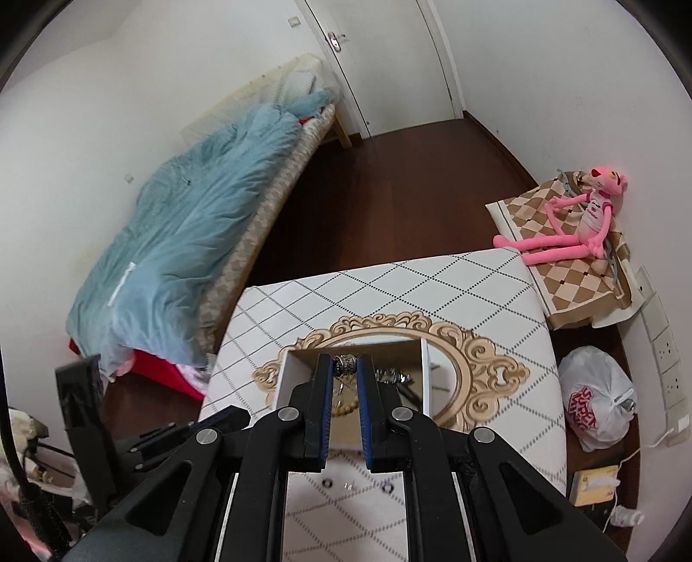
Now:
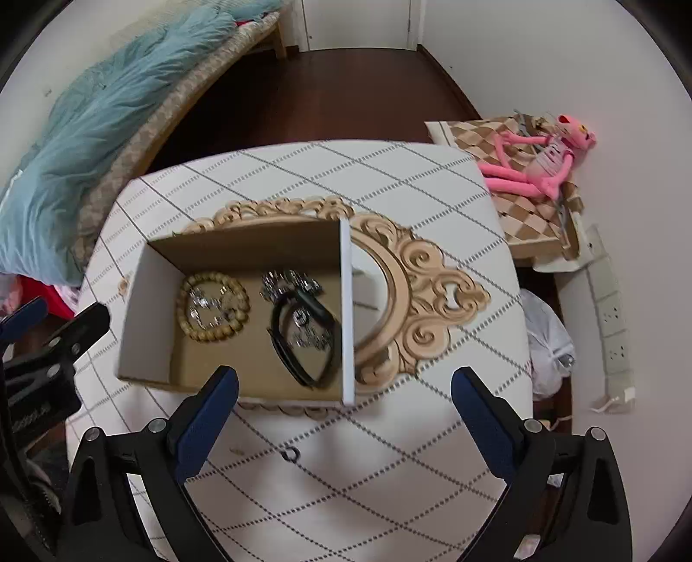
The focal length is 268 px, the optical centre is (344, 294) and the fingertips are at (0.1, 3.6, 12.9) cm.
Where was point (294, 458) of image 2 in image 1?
[390, 491]
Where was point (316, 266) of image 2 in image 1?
[407, 365]
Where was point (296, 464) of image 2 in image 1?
[390, 495]
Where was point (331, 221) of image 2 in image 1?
[416, 332]
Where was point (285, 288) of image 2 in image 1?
[388, 380]
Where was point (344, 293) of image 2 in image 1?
[423, 385]
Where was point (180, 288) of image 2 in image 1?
[310, 380]
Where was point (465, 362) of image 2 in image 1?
[509, 421]
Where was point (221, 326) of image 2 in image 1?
[344, 406]
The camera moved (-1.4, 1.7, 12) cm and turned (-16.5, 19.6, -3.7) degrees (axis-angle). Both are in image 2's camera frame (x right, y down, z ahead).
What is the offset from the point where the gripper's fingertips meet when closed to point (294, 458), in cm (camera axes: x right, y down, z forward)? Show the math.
Same point in image 1: (390, 491)
Lens distortion: too large to triangulate
Depth ≈ 18.4 cm
Right of the camera ≈ -4.0 cm
Down from the camera ≈ 13.3 cm
Offset = (right, down, depth) − fingertips = (-4.0, 13.3, 18.4) − (0.1, 3.6, 12.9) = (-4.1, 9.7, 5.5) cm
Between the fingers? no
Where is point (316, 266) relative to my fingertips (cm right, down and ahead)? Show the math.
Same point in image 1: (407, 365)
Lens distortion: too large to triangulate
Depth ≈ 23.2 cm
Right of the camera = (x − centre x) × depth ÷ focal length = (316 − 344) × 23.2 ÷ 268 = -2.4 cm
Down from the camera = (y − centre y) × depth ÷ focal length = (266 − 294) × 23.2 ÷ 268 = -2.4 cm
Offset = (right, down, depth) − fingertips = (-2.4, -2.4, 23.2) − (0.1, 3.6, 12.9) = (-2.5, -6.0, 10.3) cm
Between the fingers? no
